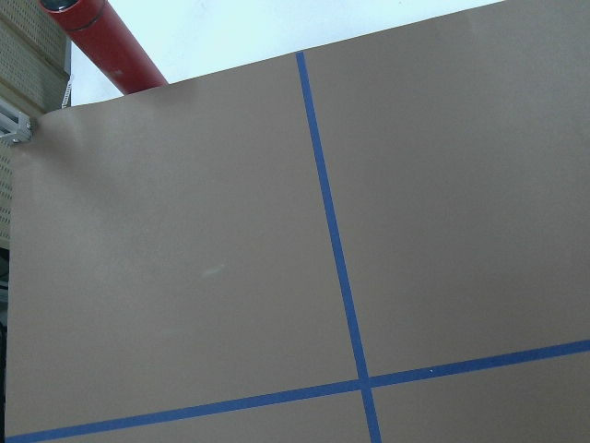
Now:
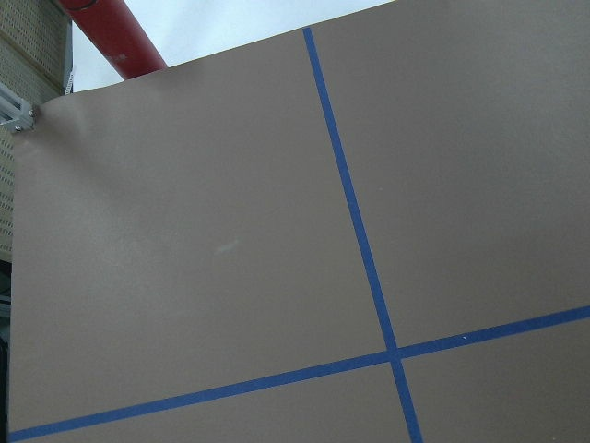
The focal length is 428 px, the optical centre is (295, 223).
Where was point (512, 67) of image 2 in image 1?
[496, 106]
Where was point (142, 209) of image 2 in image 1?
[134, 229]
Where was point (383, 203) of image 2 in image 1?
[363, 236]
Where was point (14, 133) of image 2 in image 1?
[11, 145]
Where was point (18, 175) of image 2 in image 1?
[16, 187]
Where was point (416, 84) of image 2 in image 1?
[402, 117]
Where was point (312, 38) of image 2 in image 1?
[305, 63]
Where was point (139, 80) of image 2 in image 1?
[135, 97]
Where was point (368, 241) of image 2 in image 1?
[347, 272]
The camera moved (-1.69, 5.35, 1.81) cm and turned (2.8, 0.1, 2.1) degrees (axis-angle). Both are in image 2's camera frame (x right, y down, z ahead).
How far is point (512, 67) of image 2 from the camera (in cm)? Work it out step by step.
In image 1: (496, 106)
Lens distortion: small
Corrected for the turn = (496, 106) rotated by (-2.8, -0.1, -2.1) degrees = (489, 121)
Shift in y = 121 - 67 = 54 px
Pixels from centre = 121 - 223 = -102 px
Depth = (focal length * move down - pixels from centre * move ahead) / shift = (428 * 5.35 - (-102) * 1.81) / 54 = (2289.8 - (-184.62)) / 54 = 2474.42 / 54 = 45.8 cm
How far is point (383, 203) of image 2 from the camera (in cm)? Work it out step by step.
In image 1: (363, 236)
Lens distortion: small
Corrected for the turn = (363, 236) rotated by (-2.8, -0.1, -2.1) degrees = (363, 254)
Shift in y = 254 - 203 = 51 px
Pixels from centre = 254 - 223 = 31 px
Depth = (focal length * move down - pixels from centre * move ahead) / shift = (428 * 5.35 - 31 * 1.81) / 51 = (2289.8 - 56.11) / 51 = 2233.69 / 51 = 43.8 cm
